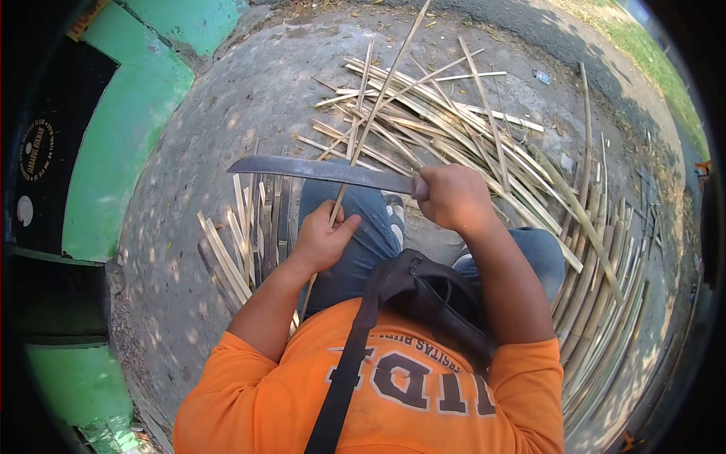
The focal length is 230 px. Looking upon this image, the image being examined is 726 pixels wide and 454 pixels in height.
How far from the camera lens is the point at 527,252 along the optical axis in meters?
0.32

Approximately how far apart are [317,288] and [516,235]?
1.240 feet

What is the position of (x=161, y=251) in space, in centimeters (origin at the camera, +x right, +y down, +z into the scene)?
(-103.2, 10.2, 84.2)

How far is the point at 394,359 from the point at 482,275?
16.4 cm

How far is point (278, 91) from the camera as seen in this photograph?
94.7 centimetres

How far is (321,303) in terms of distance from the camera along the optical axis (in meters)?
0.41

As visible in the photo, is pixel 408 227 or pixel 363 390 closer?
pixel 363 390

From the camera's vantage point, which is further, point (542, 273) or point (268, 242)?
point (268, 242)

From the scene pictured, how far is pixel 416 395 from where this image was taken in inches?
8.26

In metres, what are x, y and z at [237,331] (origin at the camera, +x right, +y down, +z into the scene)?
(-0.193, 0.152, 0.292)

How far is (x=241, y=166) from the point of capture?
305 mm

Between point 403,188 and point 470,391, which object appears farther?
point 403,188

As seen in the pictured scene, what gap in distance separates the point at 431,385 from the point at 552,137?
1104 millimetres

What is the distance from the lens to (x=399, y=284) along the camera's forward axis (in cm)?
26.5

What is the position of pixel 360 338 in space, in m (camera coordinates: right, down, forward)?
(-0.004, 0.110, 0.221)

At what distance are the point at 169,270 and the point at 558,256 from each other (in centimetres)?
141.1

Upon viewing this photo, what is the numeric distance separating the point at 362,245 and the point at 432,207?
0.15 meters

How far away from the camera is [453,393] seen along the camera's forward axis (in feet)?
0.68

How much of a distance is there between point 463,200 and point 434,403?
25.5 cm

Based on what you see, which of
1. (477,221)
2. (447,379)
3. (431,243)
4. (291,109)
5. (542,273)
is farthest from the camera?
(291,109)

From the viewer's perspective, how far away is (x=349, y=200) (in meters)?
0.40

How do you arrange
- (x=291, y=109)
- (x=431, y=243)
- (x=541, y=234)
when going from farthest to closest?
(x=291, y=109)
(x=431, y=243)
(x=541, y=234)

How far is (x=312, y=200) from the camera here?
15.90 inches
